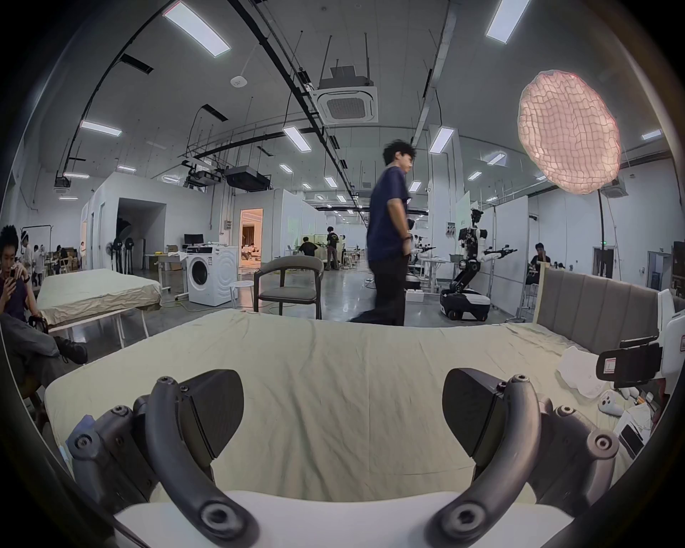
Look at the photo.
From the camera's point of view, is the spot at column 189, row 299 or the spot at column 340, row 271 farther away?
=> spot at column 340, row 271
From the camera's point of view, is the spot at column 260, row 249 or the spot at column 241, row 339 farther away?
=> spot at column 260, row 249
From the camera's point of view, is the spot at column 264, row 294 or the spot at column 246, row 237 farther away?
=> spot at column 246, row 237
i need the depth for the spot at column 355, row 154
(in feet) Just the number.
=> 23.2
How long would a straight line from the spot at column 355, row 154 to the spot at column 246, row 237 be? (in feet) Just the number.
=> 18.1
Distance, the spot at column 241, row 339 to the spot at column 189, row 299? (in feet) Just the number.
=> 8.4
